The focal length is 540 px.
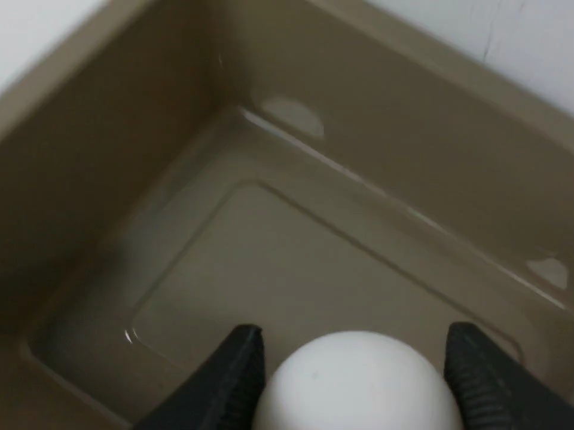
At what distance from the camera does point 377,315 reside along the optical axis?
270 mm

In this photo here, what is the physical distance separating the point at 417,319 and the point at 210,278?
0.349 ft

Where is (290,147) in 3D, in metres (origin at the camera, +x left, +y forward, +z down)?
(-0.002, 0.301, -0.037)

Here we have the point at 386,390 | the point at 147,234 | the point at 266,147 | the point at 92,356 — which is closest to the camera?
the point at 386,390

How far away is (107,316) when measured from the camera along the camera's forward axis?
26.1 cm

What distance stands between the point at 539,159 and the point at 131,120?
0.585 ft

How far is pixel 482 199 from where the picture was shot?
27.0 cm

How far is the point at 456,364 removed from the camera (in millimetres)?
103

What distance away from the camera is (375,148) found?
281 mm

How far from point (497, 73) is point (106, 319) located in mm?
204

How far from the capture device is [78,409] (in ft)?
0.798

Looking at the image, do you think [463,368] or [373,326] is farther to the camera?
[373,326]

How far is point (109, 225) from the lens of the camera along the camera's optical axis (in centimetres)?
27.2

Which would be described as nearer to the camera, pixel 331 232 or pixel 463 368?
pixel 463 368

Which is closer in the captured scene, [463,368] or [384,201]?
[463,368]

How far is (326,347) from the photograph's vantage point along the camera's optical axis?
0.102m

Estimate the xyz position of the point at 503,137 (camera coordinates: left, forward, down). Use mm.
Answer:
(-93, 228, -34)

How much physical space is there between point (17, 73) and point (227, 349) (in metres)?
0.258

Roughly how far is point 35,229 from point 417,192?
7.17 inches

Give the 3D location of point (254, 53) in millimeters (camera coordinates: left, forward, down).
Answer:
(16, 277, -81)

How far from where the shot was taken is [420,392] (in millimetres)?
93

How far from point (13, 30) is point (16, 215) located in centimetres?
14.9

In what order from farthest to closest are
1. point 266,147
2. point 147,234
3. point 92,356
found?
1. point 266,147
2. point 147,234
3. point 92,356
